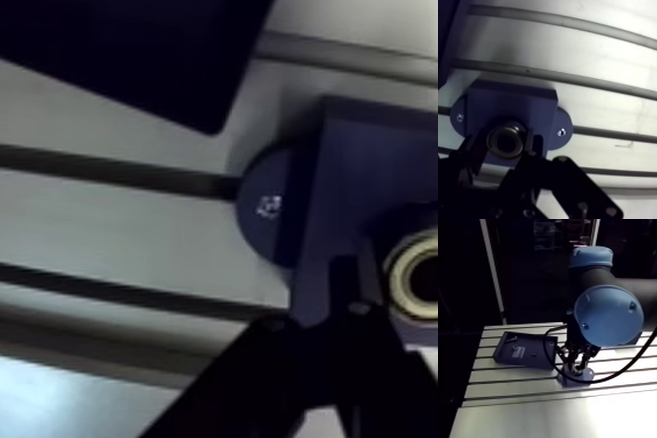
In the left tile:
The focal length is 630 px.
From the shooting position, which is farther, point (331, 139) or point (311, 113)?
point (311, 113)

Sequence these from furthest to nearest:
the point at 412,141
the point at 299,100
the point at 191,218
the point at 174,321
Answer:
1. the point at 174,321
2. the point at 191,218
3. the point at 299,100
4. the point at 412,141

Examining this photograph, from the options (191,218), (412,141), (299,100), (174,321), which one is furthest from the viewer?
(174,321)

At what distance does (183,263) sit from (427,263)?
0.091m

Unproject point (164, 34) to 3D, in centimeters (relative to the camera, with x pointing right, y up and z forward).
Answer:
(-1.8, 5.5, 18.4)

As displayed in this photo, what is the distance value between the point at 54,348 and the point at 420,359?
177mm

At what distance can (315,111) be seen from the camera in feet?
0.643

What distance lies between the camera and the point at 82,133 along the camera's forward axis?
0.210m

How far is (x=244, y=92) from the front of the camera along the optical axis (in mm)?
197

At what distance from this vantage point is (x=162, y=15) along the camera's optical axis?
0.182 m

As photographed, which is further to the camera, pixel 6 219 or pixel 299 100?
pixel 6 219

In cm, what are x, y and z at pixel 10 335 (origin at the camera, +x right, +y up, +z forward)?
(-8.8, -4.8, 25.0)

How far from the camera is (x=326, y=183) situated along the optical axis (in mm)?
179

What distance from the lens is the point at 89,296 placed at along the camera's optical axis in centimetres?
24.3

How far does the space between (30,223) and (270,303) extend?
0.095m

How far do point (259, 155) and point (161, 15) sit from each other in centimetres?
5.6

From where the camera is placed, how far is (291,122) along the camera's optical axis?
0.653 feet

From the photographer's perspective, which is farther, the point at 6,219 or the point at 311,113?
the point at 6,219

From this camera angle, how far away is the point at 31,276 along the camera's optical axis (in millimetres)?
245

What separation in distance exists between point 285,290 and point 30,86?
11.6 cm

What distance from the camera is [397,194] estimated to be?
17.8 centimetres

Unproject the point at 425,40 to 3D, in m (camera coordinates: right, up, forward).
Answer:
(0.062, 0.055, 0.179)

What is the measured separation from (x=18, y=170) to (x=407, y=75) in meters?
0.139
